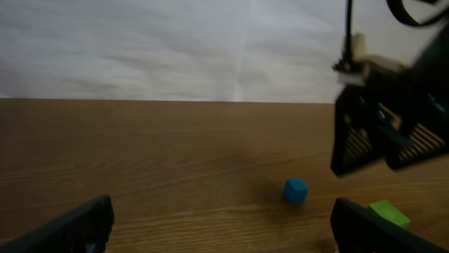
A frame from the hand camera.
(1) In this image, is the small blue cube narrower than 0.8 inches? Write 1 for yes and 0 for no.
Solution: 0
